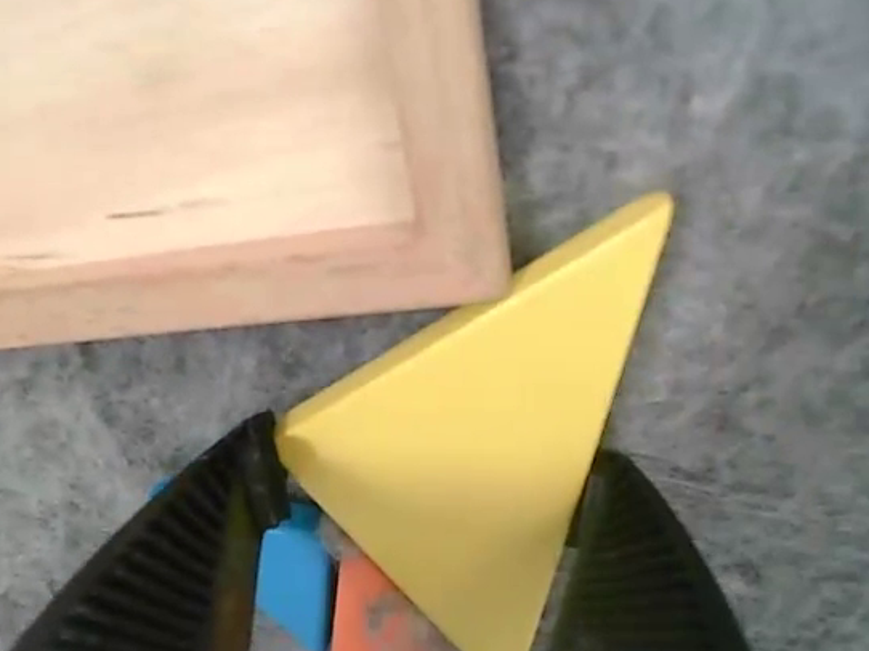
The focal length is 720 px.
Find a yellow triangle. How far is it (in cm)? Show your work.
Pixel: (444, 454)
Edge pixels: (360, 370), (595, 447)
Span in the image = sqrt((595 - 360)^2 + (447 - 370)^2) = 247 px
Actual span: about 3.6 cm
Distance = focal length * actual span / span in the image = 720 * 3.6 / 247 = 10.5 cm
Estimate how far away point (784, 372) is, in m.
0.099
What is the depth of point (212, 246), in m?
0.106
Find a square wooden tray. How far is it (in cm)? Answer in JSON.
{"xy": [114, 143], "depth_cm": 10.1}
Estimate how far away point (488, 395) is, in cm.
10.1
